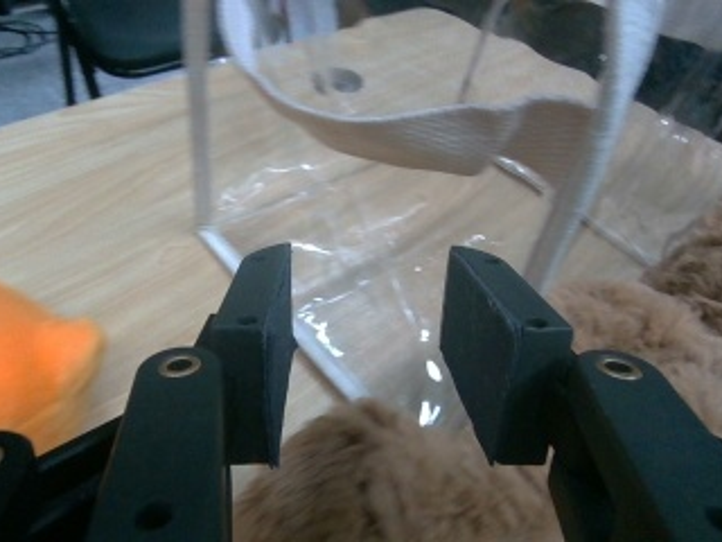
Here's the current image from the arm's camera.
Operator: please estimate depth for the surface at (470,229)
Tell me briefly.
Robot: The surface at (470,229) sits about 14.1 inches away.
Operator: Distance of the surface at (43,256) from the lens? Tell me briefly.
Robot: Roughly 11.1 inches.
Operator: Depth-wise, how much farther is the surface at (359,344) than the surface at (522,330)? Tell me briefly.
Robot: The surface at (359,344) is farther by 7.9 inches.
